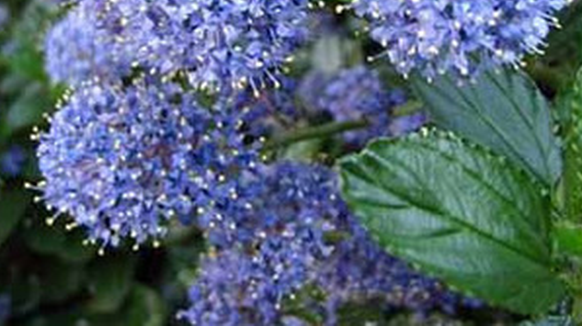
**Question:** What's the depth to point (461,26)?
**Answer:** The depth at point (461,26) is 37.2 centimetres.

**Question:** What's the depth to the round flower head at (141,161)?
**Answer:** The depth at the round flower head at (141,161) is 41.5 centimetres.

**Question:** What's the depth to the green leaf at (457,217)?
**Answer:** The depth at the green leaf at (457,217) is 36.8 centimetres.

